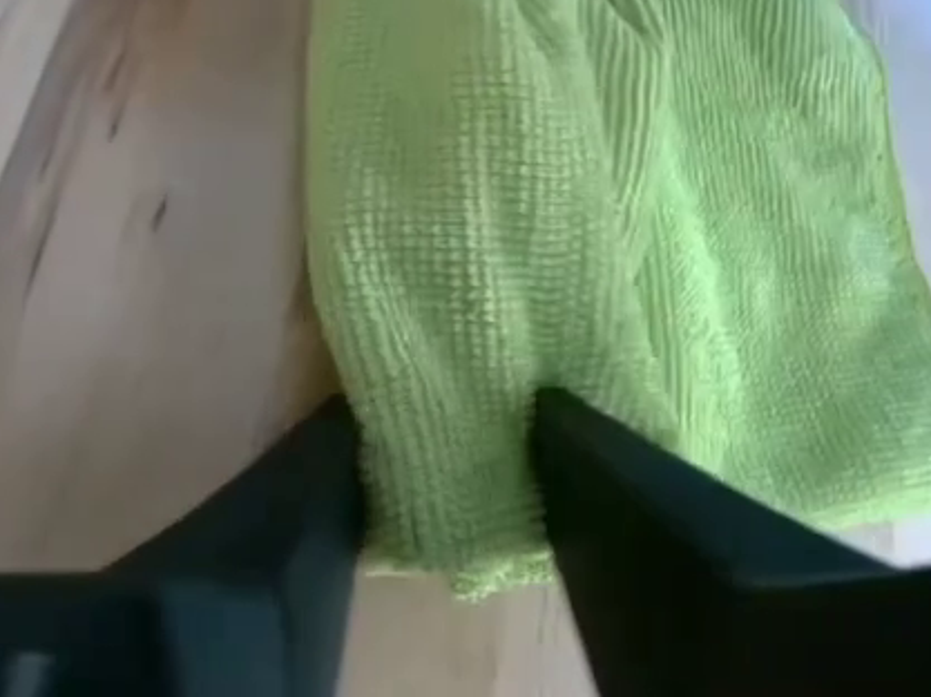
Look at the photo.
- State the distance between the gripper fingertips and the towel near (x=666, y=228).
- My estimate: 4.9 cm.
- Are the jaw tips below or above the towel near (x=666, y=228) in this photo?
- The jaw tips appear below the towel near (x=666, y=228) in the photo.
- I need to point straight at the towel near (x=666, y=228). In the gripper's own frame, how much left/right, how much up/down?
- Shift 3.7 cm right and 2.4 cm up.
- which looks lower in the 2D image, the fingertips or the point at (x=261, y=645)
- In the 2D image, the point at (x=261, y=645) appears lower than the fingertips.
